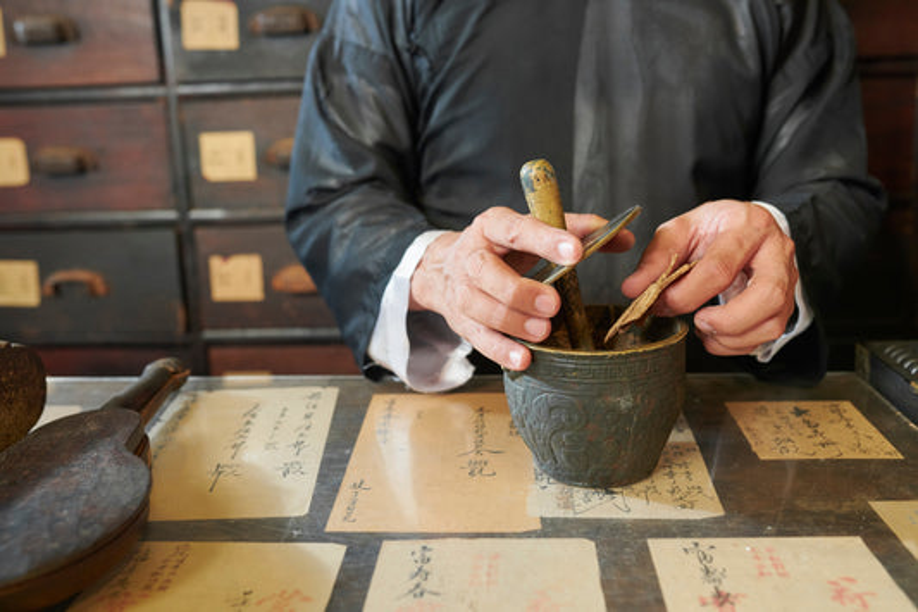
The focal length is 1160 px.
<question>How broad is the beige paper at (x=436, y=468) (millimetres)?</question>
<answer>135 mm</answer>
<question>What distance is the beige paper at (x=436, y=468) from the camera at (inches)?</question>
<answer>33 in</answer>
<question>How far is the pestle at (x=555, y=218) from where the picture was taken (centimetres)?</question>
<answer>81 cm</answer>
